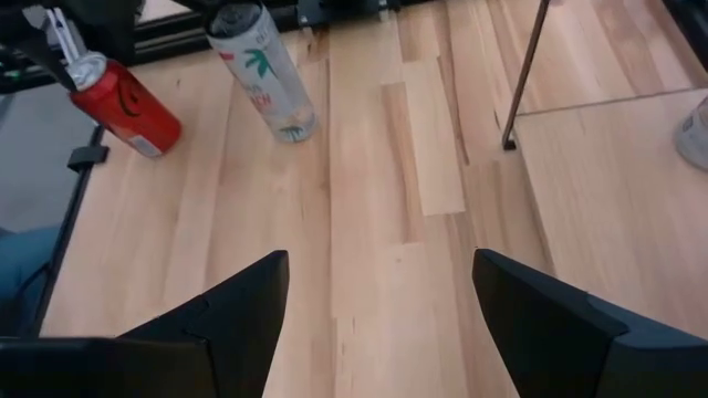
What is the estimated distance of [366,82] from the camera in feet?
1.459

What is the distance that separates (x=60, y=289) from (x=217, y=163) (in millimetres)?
231

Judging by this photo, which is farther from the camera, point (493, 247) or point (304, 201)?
point (304, 201)

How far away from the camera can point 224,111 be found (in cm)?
47.8

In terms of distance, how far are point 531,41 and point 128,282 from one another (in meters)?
0.451

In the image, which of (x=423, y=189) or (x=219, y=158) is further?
(x=219, y=158)

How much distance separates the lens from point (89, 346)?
0.116 feet

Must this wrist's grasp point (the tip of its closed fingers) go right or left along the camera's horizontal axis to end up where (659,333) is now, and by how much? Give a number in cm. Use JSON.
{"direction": "right", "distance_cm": 4.1}

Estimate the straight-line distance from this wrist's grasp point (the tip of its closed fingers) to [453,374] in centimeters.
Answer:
23.2

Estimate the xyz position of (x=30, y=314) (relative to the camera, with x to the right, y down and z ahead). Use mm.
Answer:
(-362, 127, 399)

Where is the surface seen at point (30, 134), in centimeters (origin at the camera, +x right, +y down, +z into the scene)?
(-50.7, -10.6, 55.7)

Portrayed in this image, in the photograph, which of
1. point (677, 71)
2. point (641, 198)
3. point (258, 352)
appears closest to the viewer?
point (258, 352)

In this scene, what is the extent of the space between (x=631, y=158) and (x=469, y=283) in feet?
0.550

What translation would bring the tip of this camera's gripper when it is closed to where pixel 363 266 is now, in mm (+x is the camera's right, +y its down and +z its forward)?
(1, 45, 237)

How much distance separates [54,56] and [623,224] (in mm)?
498

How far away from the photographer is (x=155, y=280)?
0.389 metres

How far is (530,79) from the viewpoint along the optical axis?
396 mm

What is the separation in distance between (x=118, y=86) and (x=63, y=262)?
0.225m

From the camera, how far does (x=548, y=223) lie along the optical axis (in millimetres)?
283

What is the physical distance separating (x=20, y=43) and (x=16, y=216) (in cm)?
31.6

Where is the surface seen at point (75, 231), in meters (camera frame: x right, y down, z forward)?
(-0.348, 0.038, 0.446)

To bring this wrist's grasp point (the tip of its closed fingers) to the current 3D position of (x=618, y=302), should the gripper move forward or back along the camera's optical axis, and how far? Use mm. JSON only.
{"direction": "forward", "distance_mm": 141}

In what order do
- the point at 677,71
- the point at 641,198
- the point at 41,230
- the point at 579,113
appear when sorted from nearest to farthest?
the point at 641,198 → the point at 579,113 → the point at 677,71 → the point at 41,230

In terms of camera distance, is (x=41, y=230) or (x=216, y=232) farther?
(x=41, y=230)

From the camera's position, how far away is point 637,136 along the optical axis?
0.297 metres

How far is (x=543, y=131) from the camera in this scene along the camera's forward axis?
31.7cm

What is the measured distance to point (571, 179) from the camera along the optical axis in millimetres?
294
